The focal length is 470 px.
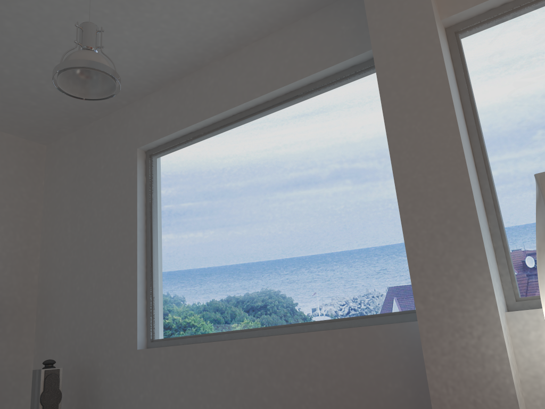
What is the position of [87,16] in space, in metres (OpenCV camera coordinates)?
(-1.33, -1.35, 3.38)

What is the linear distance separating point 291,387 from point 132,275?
1.79 metres

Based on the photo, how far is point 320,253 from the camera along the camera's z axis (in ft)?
10.7

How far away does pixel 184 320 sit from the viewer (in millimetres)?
3833

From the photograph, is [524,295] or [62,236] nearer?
[524,295]

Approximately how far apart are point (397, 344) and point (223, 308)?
4.67 feet

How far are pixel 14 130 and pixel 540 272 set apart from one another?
492 centimetres

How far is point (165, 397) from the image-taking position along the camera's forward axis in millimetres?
3613

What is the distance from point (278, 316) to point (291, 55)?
1.95 metres

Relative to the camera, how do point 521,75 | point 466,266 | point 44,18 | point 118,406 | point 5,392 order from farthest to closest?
point 5,392 > point 118,406 > point 44,18 > point 521,75 > point 466,266

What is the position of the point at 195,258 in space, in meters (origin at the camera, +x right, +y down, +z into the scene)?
(-0.64, 0.45, 3.90)

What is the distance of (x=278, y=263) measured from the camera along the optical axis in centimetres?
344

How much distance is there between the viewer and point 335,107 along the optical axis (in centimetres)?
343

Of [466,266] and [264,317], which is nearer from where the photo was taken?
[466,266]

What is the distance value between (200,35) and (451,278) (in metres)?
2.59

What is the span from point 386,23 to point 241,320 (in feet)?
7.49

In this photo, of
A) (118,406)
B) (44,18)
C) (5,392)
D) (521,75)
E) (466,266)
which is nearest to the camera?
(466,266)

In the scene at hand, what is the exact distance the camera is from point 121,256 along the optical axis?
13.9 ft

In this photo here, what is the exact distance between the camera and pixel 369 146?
3.22 meters

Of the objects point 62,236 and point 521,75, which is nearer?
point 521,75

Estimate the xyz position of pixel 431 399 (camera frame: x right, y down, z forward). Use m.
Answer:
(0.80, 0.98, 2.38)

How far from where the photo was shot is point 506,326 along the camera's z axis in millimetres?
2387

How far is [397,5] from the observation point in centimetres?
294
